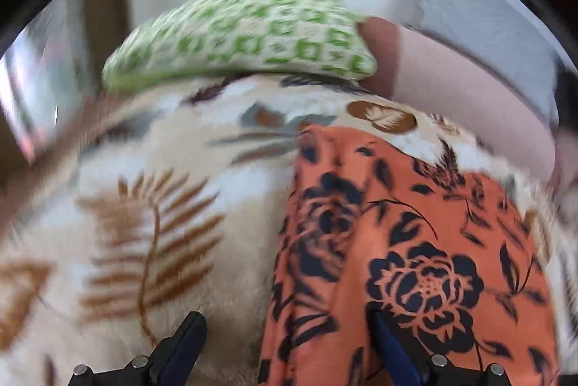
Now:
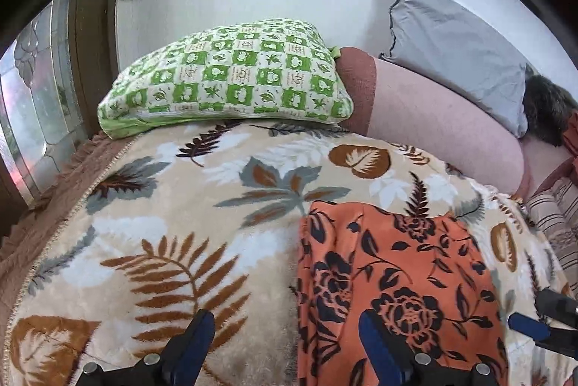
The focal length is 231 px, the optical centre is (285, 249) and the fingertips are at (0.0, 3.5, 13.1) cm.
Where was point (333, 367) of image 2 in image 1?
[321, 356]
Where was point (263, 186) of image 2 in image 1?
[265, 128]
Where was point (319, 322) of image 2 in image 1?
[300, 277]
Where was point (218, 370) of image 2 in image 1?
[159, 331]
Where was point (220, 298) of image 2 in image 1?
[185, 240]
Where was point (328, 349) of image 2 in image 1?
[311, 322]
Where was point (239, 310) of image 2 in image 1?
[204, 256]
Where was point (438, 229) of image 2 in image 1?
[469, 183]
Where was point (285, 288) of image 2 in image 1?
[272, 234]
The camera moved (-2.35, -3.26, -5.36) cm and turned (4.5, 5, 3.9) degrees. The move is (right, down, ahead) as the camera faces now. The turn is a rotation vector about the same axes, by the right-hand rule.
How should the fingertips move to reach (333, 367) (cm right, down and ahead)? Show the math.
In image 1: (321, 356)
Lens distortion: too large to triangulate
Depth ≈ 13.9 cm
Right of the camera ≈ 3.2 cm
Down from the camera ≈ 8.0 cm
Offset = (right, down, depth) - fingertips = (3.2, 8.0, 13.9) - (0.0, 3.5, 13.1) = (3.2, 4.5, 0.8) cm
Between the fingers? no
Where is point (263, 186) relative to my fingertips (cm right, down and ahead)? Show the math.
In image 1: (265, 128)
Lens distortion: too large to triangulate
Depth ≈ 29.5 cm
Right of the camera ≈ -2.8 cm
Down from the camera ≈ -8.2 cm
Offset = (right, down, depth) - fingertips = (-2.8, -8.2, 29.5) - (0.0, 3.5, 13.1) = (-2.8, -11.7, 16.4) cm
Between the fingers? no
